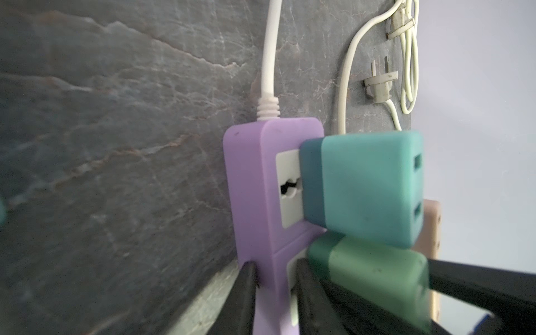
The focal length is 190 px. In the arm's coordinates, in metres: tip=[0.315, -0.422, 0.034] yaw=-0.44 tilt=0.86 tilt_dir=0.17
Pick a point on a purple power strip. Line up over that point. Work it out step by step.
Purple power strip: at (268, 244)
Where the gripper would land: (269, 273)
Offset right in the image ~ -0.007 m
Offset up in the image ~ 0.018 m
Image right, in the arm's axes = (cos(yaw), sin(yaw)) = (cos(-0.44), sin(-0.44)) = (0.905, -0.426)
Image up, in the arm's axes = (-sin(yaw), cos(yaw)) = (0.426, 0.905)
Move = offset right * image right + offset up * image up = -0.007 * (0.905, -0.426) + 0.018 * (0.426, 0.905) = (0.001, 0.019) m
Target = tip + move = (0.315, -0.422) + (0.001, 0.019) = (0.316, -0.403) m
Distance to move = sqrt(0.001**2 + 0.019**2) = 0.019 m
Lined up already (within 0.02 m)? 0.019 < 0.02, so yes
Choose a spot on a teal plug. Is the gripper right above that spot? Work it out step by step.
Teal plug: at (361, 171)
Where the gripper would land: (269, 273)
Offset right in the image ~ 0.011 m
Offset up in the image ~ 0.048 m
Image right, in the arm's axes = (cos(yaw), sin(yaw)) = (cos(-0.44), sin(-0.44)) = (0.905, -0.426)
Image up, in the arm's axes = (-sin(yaw), cos(yaw)) = (0.426, 0.905)
Move = offset right * image right + offset up * image up = 0.011 * (0.905, -0.426) + 0.048 * (0.426, 0.905) = (0.030, 0.039) m
Target = tip + move = (0.315, -0.422) + (0.030, 0.039) = (0.345, -0.383) m
Distance to move = sqrt(0.030**2 + 0.039**2) = 0.049 m
Lined up (within 0.02 m)? 0.049 >= 0.02, so no
